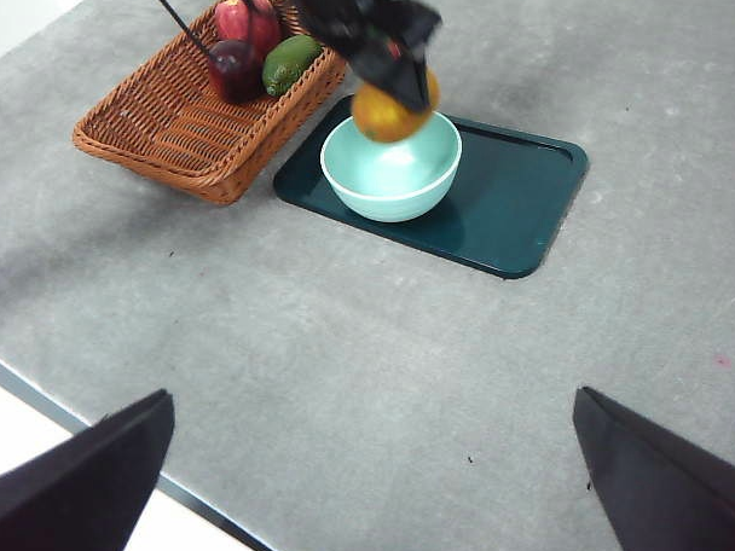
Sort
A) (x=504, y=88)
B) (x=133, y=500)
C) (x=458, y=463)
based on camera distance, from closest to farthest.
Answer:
(x=133, y=500) < (x=458, y=463) < (x=504, y=88)

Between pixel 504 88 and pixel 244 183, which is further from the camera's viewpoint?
pixel 504 88

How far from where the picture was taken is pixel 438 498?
34.8 cm

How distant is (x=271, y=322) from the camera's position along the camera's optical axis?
444mm

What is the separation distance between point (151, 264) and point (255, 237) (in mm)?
96

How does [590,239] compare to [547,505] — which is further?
[590,239]

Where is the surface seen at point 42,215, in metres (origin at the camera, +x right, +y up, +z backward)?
(-0.327, 0.060, -0.557)

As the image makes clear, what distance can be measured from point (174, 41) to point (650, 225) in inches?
20.19

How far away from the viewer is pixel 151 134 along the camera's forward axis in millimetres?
590

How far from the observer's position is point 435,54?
62.9 centimetres

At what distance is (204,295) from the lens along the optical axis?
0.47 metres

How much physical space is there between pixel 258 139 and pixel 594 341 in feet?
1.08

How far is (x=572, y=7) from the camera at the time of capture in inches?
25.47

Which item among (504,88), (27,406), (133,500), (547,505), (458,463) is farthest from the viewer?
(504,88)

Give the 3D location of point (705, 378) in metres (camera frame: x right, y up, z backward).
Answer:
(0.229, -0.070, -0.369)

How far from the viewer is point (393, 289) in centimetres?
44.7

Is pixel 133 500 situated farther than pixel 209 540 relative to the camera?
No

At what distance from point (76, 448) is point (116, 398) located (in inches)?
14.33

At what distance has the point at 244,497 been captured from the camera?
14.39 inches

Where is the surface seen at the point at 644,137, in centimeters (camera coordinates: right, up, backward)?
(25.9, 12.9, -50.9)

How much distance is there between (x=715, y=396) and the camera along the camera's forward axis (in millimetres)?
361

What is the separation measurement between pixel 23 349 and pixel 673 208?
55.7 centimetres

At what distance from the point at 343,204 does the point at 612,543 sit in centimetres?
33.4
